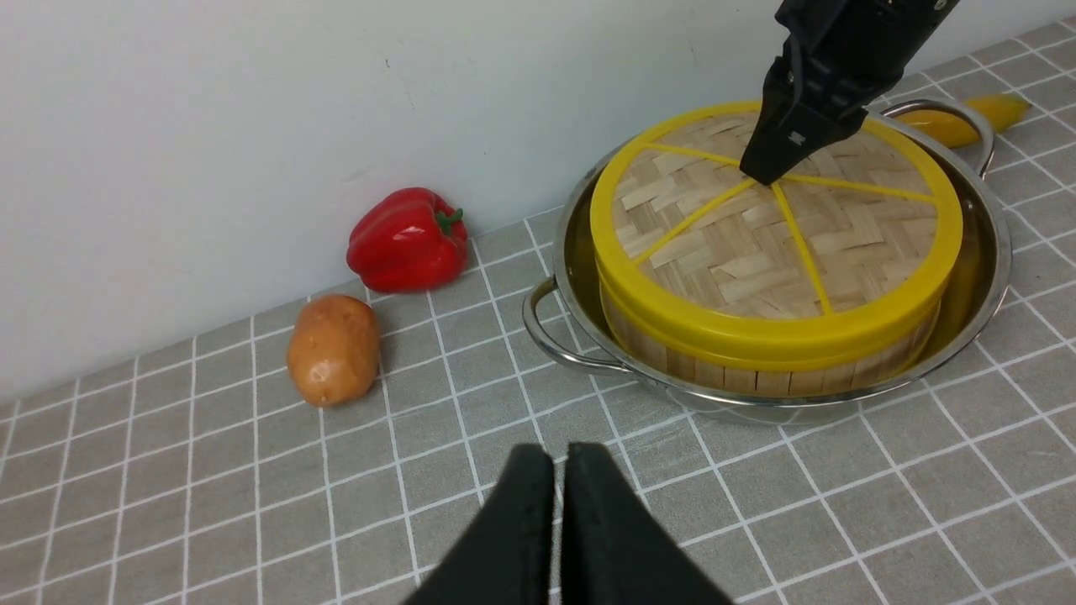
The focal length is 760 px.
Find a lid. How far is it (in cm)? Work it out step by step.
Location: (786, 274)
Endpoints: (591, 213), (952, 263)
Size in pixels = √((952 − 591)² + (263 − 213)²) = 364 px
Real size ≈ 21.4 cm
Distance = focal length × real size / size in pixels = 760 × 21.4 / 364 = 44.7 cm
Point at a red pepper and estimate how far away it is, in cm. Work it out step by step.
Location: (408, 236)
Endpoints: (349, 242), (467, 236)
Size in pixels = √((467 − 349)² + (242 − 236)²) = 118 px
Real size ≈ 9.0 cm
Distance = focal length × real size / size in pixels = 760 × 9.0 / 118 = 58.0 cm
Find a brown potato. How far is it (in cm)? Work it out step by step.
Location: (334, 347)
Endpoints: (333, 295), (333, 405)
Size in pixels = 405 − 295 = 110 px
Real size ≈ 7.9 cm
Distance = focal length × real size / size in pixels = 760 × 7.9 / 110 = 54.6 cm
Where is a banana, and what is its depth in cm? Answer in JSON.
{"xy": [1003, 107], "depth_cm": 59.4}
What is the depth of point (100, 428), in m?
0.56
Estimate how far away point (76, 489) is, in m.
0.53
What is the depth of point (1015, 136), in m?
0.61
